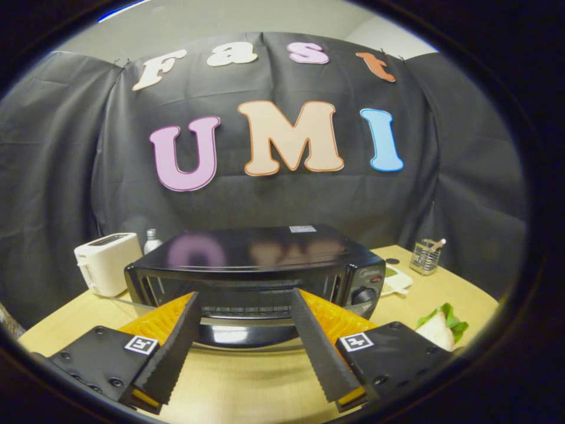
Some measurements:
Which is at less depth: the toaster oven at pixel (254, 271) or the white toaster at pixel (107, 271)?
The toaster oven.
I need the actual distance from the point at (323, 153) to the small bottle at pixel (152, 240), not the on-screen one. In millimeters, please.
626 millimeters.
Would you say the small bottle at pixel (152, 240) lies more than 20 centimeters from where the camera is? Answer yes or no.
Yes.
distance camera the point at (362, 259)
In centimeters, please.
20.7 centimeters.
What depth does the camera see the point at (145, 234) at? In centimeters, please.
61.8 centimeters.
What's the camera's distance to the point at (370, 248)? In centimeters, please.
73.5 centimeters.
